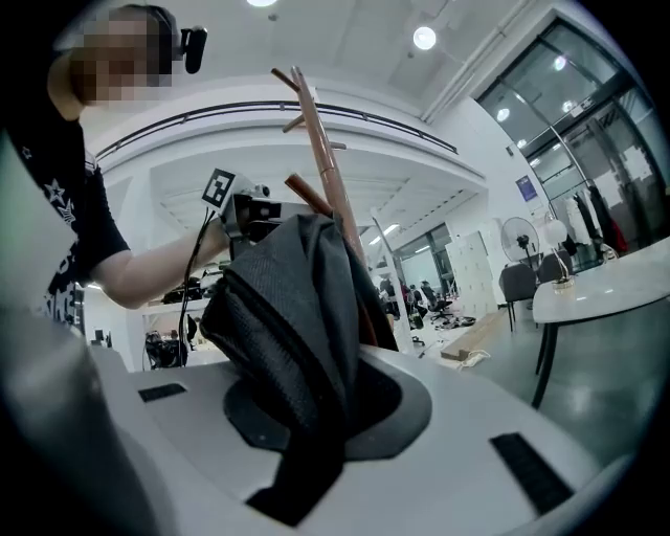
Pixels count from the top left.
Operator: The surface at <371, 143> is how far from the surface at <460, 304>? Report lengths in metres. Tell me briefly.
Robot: Looks like 3.91 meters.
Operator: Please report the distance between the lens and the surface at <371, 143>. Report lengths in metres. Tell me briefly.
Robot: Around 1.53 meters.
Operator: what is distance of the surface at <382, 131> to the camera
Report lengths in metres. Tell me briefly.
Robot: Its depth is about 1.51 meters.
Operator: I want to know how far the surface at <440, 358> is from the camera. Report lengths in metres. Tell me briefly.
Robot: 1.93 meters.
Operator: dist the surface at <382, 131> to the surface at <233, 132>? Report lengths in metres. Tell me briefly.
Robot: Just about 1.63 meters.
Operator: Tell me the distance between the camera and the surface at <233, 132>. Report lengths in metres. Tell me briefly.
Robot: Maybe 1.10 meters.
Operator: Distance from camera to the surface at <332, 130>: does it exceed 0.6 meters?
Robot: Yes
